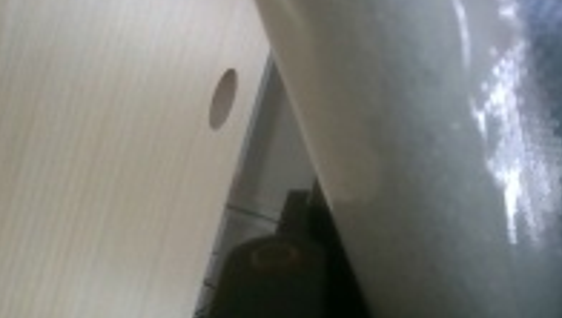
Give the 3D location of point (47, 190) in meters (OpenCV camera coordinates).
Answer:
(-0.104, 0.013, 0.306)

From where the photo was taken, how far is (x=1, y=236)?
11.25 inches

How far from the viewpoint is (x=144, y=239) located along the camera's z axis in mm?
436

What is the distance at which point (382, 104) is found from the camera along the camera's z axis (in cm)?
6.4

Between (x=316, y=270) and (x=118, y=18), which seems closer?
(x=316, y=270)

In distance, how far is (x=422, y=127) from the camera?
0.209 feet

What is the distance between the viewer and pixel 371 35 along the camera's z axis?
0.204 ft

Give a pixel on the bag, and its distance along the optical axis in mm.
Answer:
[425, 58], 62 mm

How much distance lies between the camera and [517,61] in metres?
0.062

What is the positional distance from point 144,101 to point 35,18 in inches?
4.57

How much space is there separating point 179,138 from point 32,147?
0.514 ft

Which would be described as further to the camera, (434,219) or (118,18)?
(118,18)

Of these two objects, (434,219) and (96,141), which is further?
(96,141)

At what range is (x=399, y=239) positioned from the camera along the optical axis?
69 millimetres

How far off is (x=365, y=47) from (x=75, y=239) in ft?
1.013

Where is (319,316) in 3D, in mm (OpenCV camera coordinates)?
(4, 17, 67)

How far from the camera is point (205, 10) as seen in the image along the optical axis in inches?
16.16
